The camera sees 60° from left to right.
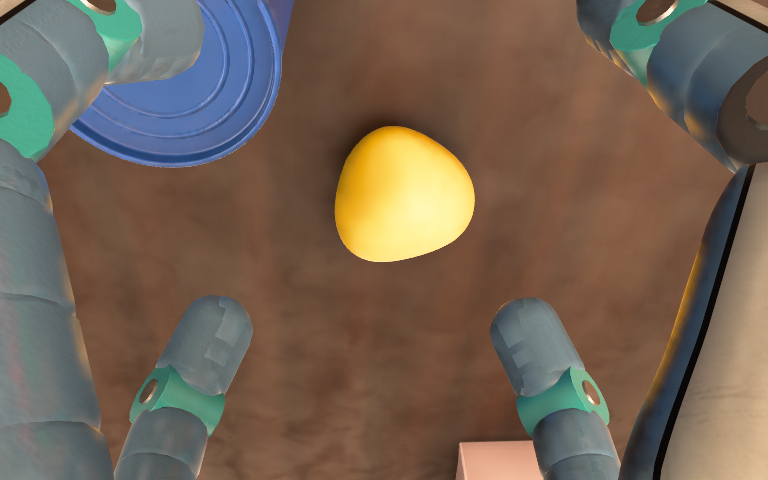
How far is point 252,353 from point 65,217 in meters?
0.131

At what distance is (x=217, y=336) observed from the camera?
0.138m

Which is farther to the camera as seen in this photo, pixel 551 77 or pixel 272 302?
pixel 272 302

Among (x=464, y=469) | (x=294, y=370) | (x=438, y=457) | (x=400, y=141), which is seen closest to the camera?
(x=400, y=141)

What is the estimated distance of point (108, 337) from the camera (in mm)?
388

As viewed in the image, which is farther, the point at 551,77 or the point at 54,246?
the point at 551,77

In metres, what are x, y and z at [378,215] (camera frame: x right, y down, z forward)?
(-0.002, -0.010, 0.279)

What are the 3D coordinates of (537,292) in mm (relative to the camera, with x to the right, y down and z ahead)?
(87, 30, 380)

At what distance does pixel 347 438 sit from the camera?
45.6 cm

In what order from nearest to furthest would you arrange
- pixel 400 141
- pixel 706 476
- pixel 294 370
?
pixel 706 476, pixel 400 141, pixel 294 370

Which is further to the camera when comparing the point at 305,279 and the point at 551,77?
the point at 305,279

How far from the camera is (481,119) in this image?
1.023 ft

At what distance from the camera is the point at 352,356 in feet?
1.333

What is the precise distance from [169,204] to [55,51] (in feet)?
0.892

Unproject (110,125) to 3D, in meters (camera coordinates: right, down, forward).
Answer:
(-0.078, -0.033, 0.190)

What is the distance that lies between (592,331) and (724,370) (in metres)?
0.370

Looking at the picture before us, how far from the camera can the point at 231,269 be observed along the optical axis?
0.361 metres

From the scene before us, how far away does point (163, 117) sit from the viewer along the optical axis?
0.618ft

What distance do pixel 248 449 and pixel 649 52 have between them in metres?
0.432

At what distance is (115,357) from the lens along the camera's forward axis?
0.398 m

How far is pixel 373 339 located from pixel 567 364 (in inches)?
10.55

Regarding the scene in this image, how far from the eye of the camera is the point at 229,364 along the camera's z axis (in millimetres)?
139

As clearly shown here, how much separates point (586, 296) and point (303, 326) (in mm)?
164
